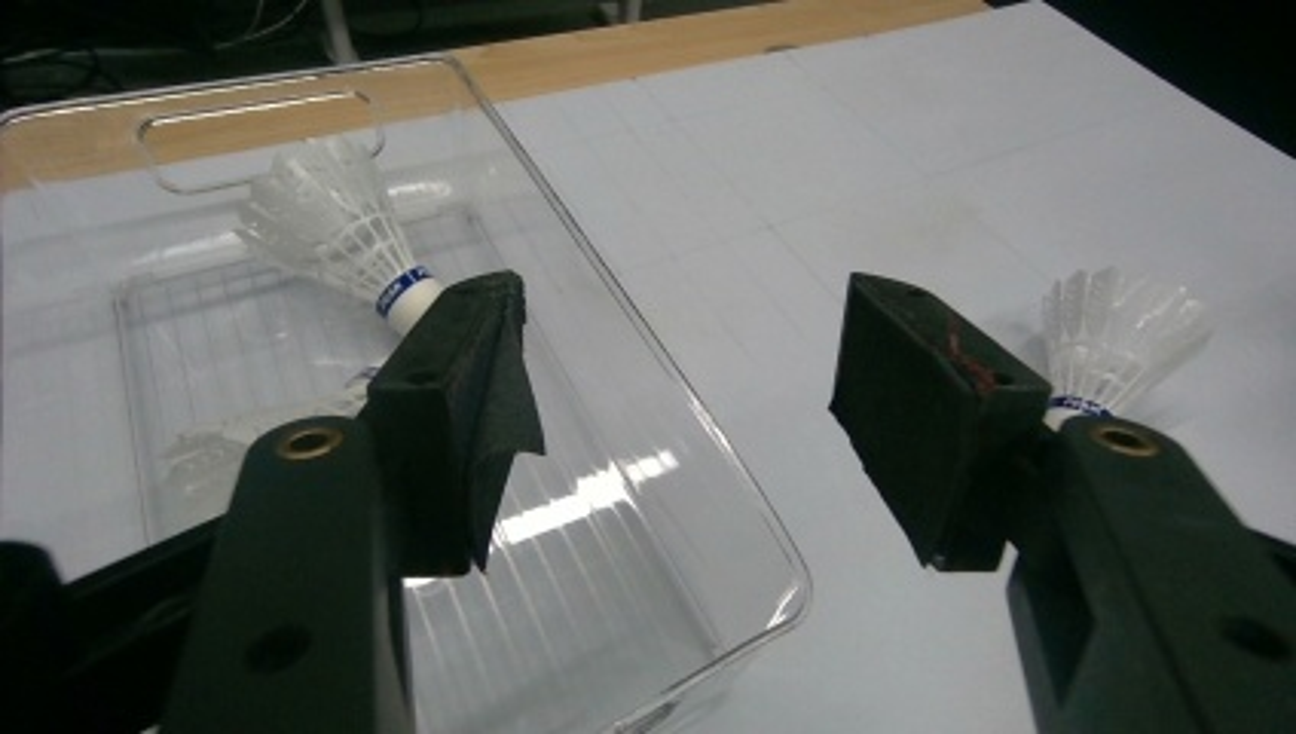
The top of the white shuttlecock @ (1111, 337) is 5.4 centimetres above the tabletop.
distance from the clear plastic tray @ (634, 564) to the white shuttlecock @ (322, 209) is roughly 17.2 centimetres
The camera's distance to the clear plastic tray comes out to 23.0 centimetres.
